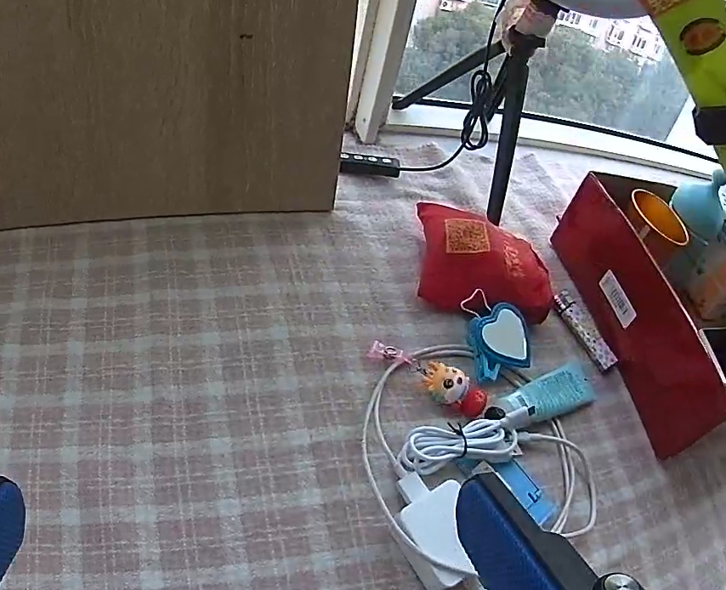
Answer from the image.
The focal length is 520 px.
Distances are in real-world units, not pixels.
(1) need distance the spot at pixel 149,571 to the spot at pixel 333,82
Solution: ~36.2cm
(2) Which of these is closer to the viewer: the spot at pixel 394,551 or the spot at pixel 484,80?
Solution: The spot at pixel 394,551 is the nearer one.
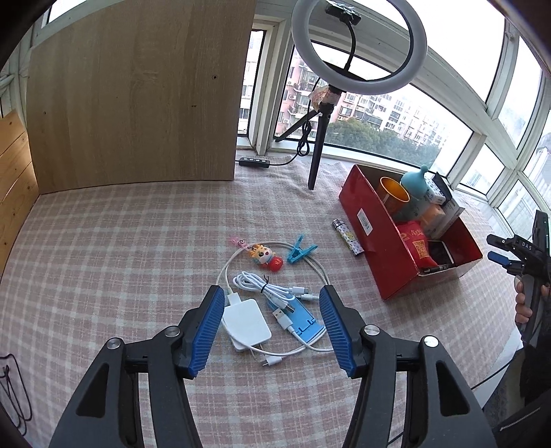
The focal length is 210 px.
(3) need distance the spot at pixel 128,275 to the spot at pixel 303,265
Solution: ~26.5cm
(4) Which of these is closer to the viewer: the spot at pixel 312,99 or the spot at pixel 128,275?
Solution: The spot at pixel 128,275 is the nearer one.
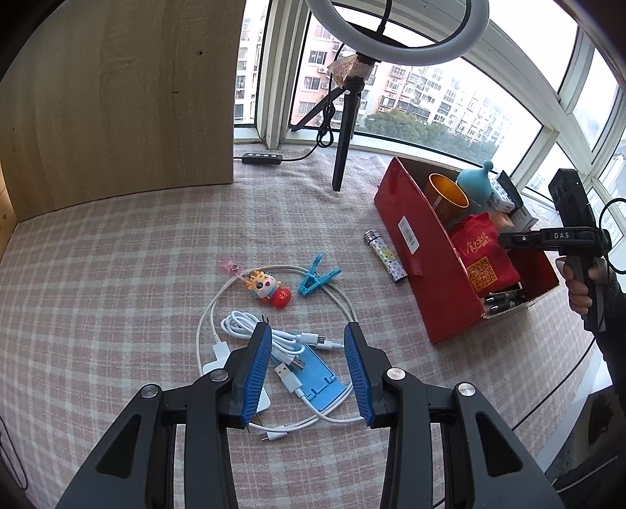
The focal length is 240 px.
(5) need distance the spot at pixel 453,165 to the spot at pixel 421,374
Solution: ~58.3cm
(6) Which of these is closer to the viewer: the spot at pixel 360,382 or the spot at pixel 453,165?
Solution: The spot at pixel 360,382 is the nearer one.
